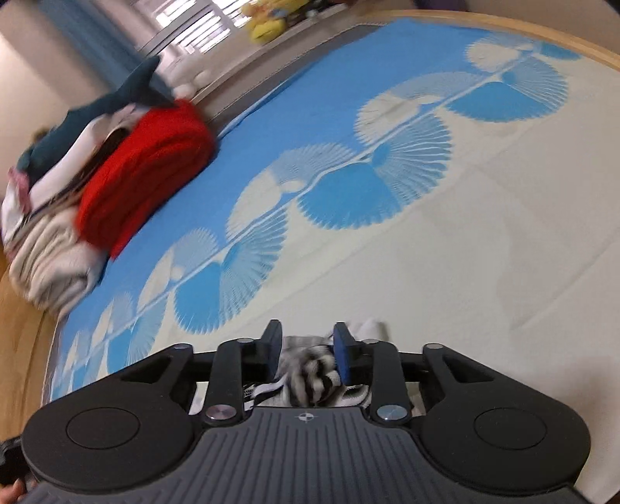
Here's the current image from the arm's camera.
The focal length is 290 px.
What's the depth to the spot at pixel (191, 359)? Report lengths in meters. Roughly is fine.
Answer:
0.08m
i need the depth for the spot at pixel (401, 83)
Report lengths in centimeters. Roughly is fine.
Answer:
51cm
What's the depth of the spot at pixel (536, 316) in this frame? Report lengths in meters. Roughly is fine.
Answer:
0.19m
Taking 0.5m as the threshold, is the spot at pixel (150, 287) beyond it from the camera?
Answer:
Yes
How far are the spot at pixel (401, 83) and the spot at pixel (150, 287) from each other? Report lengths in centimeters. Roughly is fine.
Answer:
73cm
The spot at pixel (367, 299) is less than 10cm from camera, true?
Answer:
No
